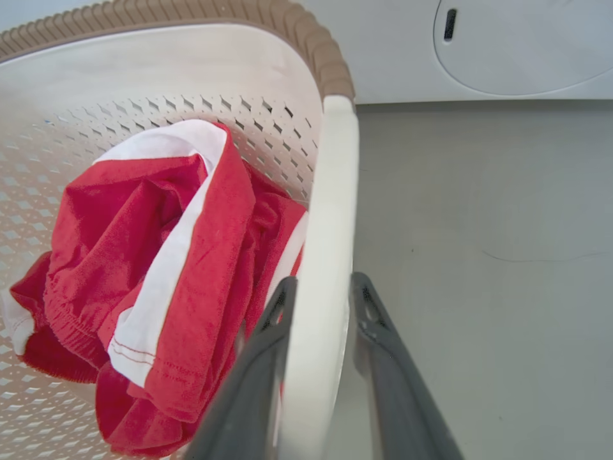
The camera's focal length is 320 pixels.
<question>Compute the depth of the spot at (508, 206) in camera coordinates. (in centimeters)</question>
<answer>Approximately 21.7 centimeters</answer>
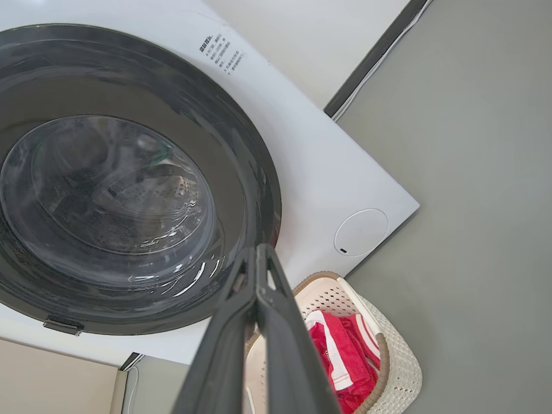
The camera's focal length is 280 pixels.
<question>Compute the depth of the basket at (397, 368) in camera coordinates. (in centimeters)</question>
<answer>Approximately 35.6 centimeters</answer>
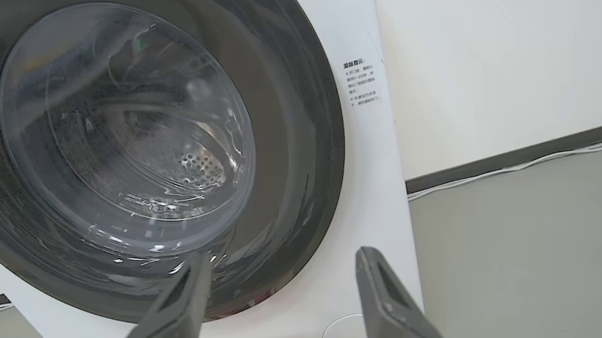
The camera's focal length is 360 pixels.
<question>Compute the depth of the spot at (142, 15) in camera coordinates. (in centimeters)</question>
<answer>Approximately 37.7 centimeters</answer>
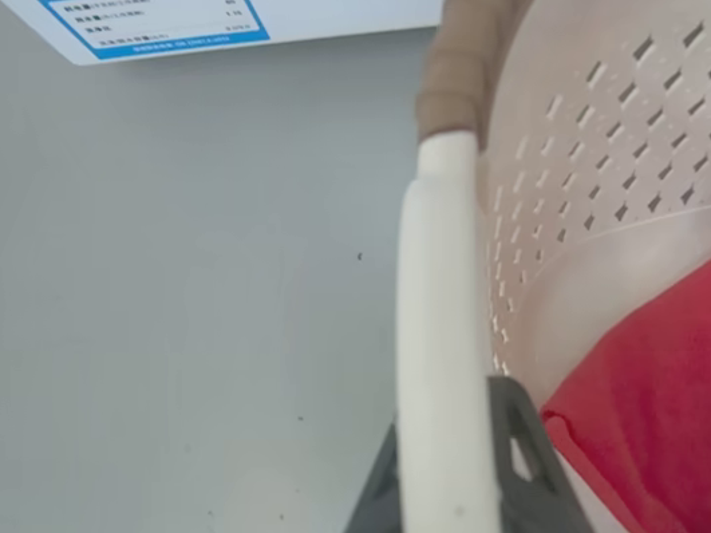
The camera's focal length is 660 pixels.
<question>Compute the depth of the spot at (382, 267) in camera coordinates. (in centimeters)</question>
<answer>Approximately 28.9 centimeters</answer>
